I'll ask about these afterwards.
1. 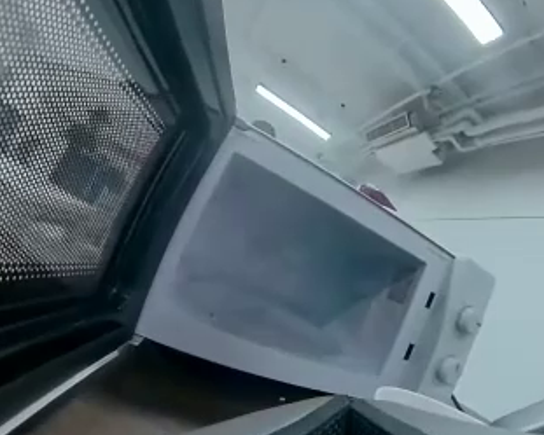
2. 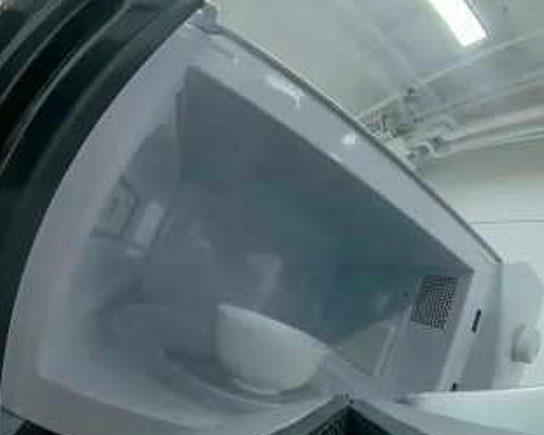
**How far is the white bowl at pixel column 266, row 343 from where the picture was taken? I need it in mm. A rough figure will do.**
161mm

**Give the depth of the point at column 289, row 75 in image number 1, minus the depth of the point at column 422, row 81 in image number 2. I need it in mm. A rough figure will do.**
1610mm

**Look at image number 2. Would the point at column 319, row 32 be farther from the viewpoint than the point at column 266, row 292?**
Yes

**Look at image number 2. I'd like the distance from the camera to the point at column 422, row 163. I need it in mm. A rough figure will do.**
2968mm

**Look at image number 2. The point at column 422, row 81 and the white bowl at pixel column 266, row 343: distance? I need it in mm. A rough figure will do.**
2862mm

